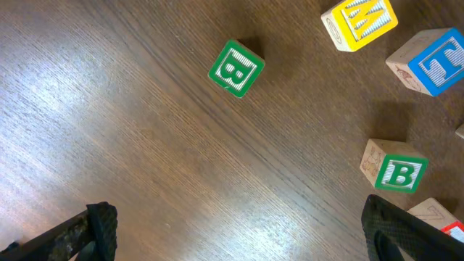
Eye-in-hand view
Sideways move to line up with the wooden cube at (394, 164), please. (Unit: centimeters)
12.0 centimeters right
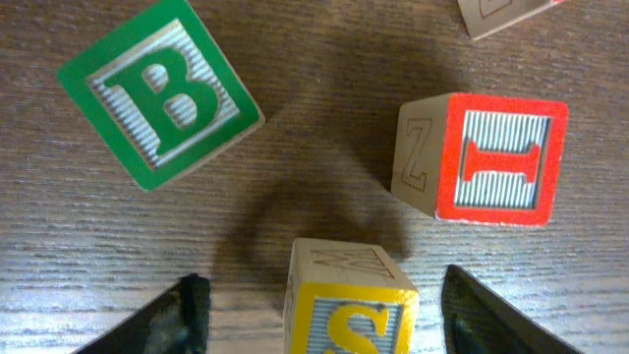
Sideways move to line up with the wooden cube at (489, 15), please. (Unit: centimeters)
5.0 centimeters right
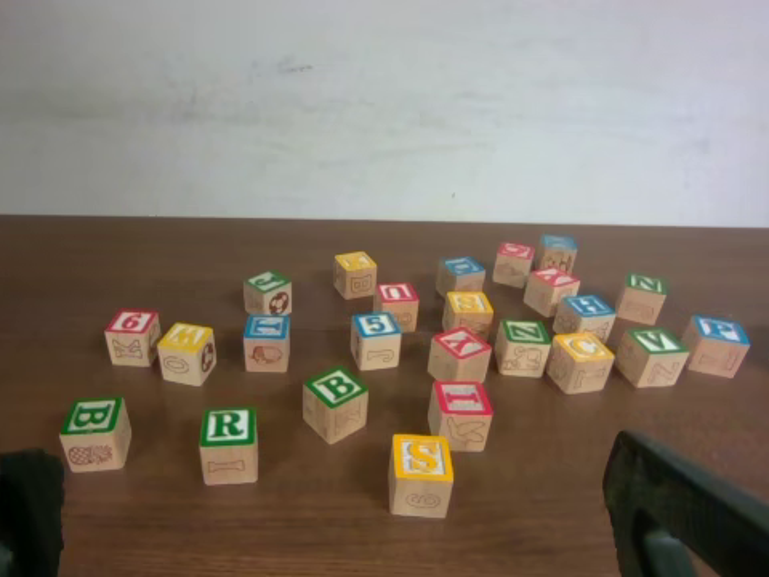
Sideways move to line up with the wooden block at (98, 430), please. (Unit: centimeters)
12.2 centimeters left
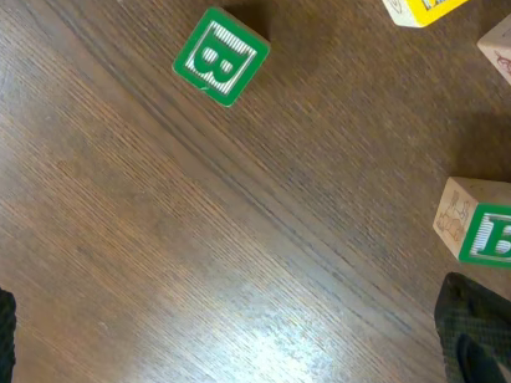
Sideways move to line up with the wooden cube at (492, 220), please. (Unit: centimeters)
12.1 centimeters right
